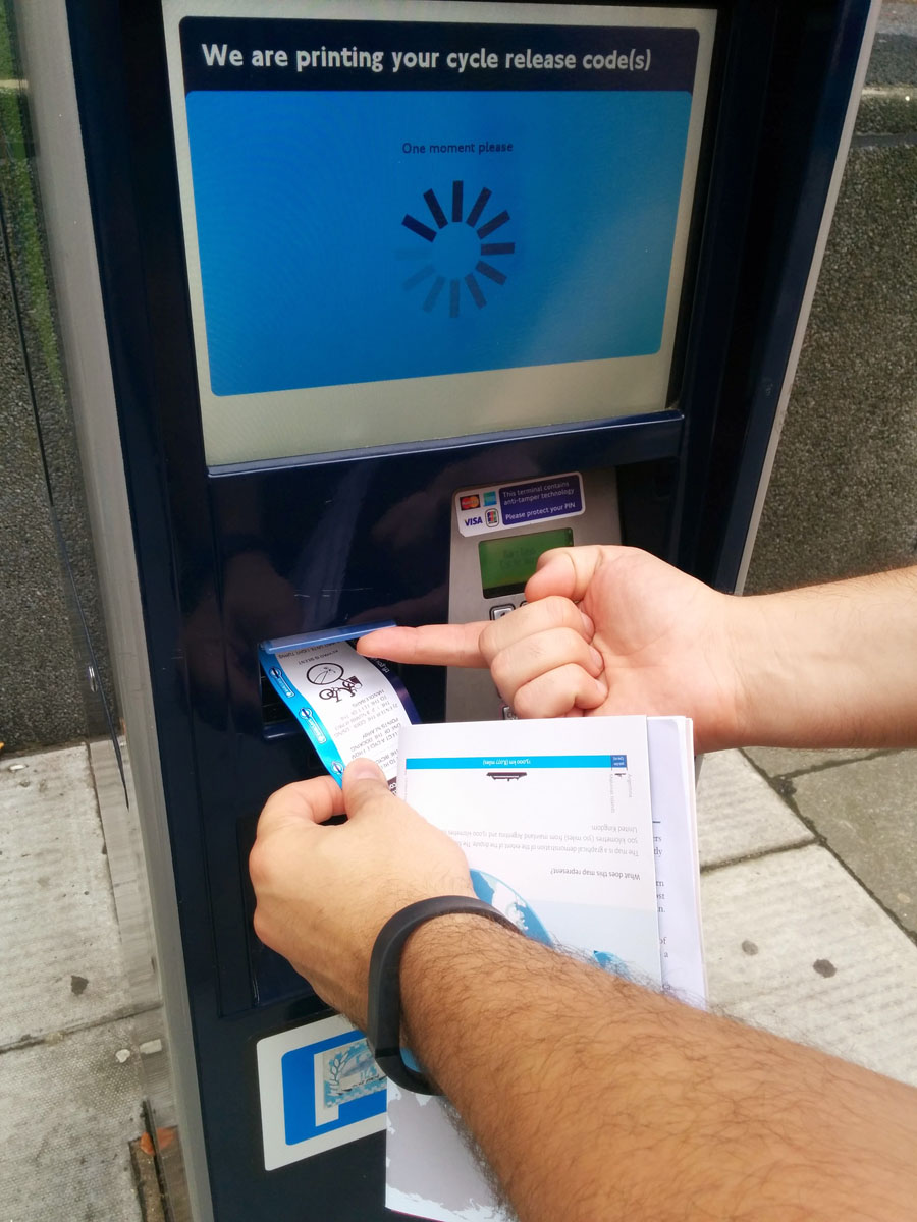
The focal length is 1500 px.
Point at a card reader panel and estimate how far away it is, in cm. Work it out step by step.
Location: (513, 557)
Opposite edges: (446, 719), (563, 471)
Size in the image = sqrt((563 - 446)**2 + (719 - 471)**2) = 274 px
True size ~ 13.6 cm
Depth = focal length * true size / size in the image = 1500 * 13.6 / 274 = 74.5 cm
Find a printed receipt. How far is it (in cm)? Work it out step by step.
Location: (340, 699)
Opposite edges: (267, 641), (396, 753)
Size in the image = sqrt((396 - 267)**2 + (753 - 641)**2) = 171 px
True size ~ 8.0 cm
Depth = focal length * true size / size in the image = 1500 * 8.0 / 171 = 70.2 cm
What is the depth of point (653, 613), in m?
0.75
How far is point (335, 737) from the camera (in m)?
0.69
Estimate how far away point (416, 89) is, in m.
0.61
